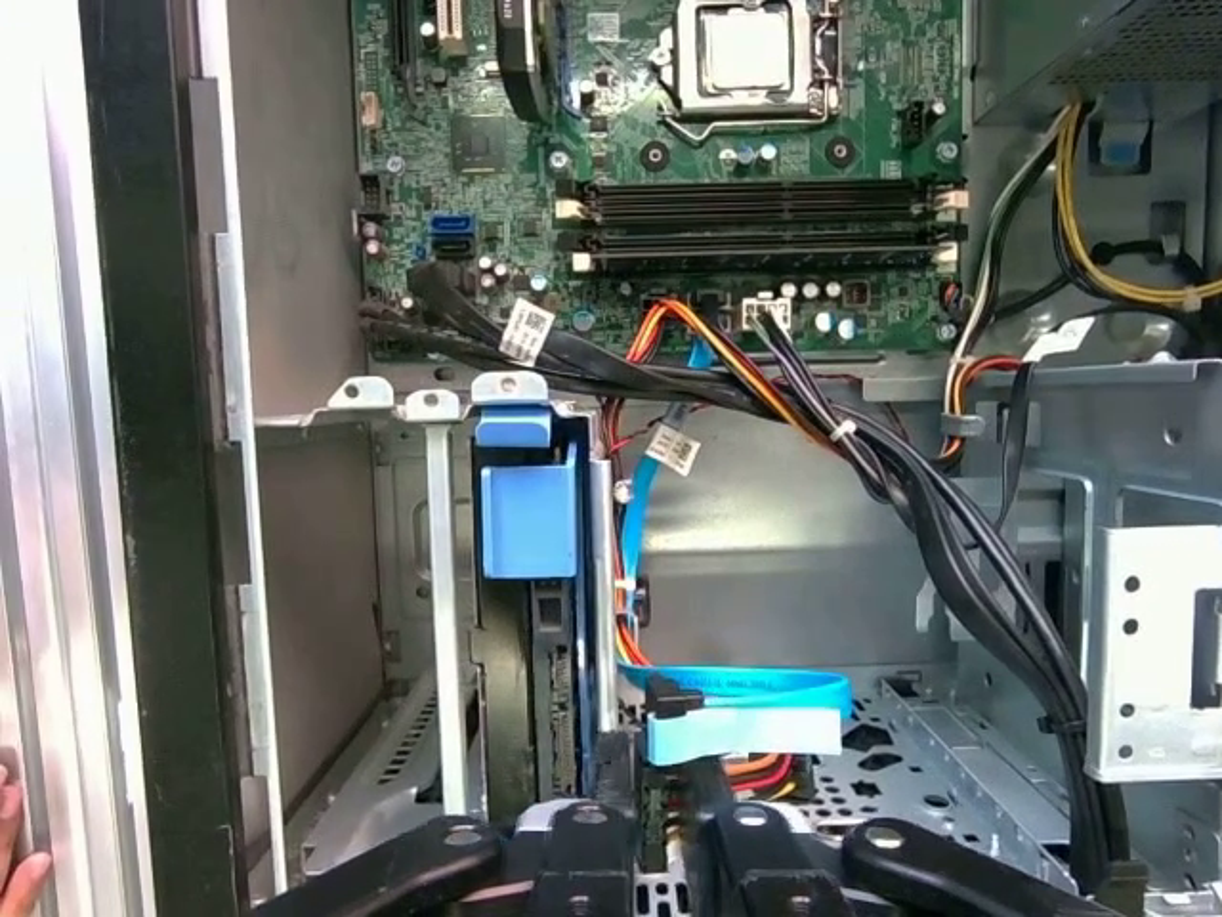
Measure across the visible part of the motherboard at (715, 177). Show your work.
Actual size ≈ 24.0 cm
Opposite edges: (361, 177), (961, 177)
Apparent size = 961 - 361 = 600 px
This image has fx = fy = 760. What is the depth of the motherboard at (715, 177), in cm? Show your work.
Distance from the camera = focal length * actual size / apparent size = 760 * 24.0 / 600 = 30.4 cm
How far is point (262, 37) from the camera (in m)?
0.217
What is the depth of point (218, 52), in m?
0.157
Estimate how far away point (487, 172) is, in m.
0.305
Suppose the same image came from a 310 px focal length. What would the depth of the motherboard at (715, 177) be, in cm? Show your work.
Distance from the camera = focal length * actual size / apparent size = 310 * 24.0 / 600 = 12.4 cm
